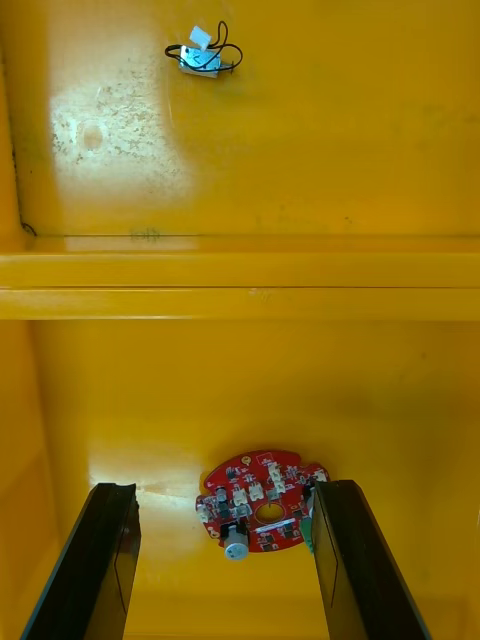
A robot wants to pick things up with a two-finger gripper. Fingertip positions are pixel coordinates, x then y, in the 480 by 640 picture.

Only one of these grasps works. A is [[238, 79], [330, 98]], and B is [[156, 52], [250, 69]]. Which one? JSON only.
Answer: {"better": "B", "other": "misses"}

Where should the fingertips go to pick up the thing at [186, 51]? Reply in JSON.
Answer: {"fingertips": [[178, 91], [228, 31]]}

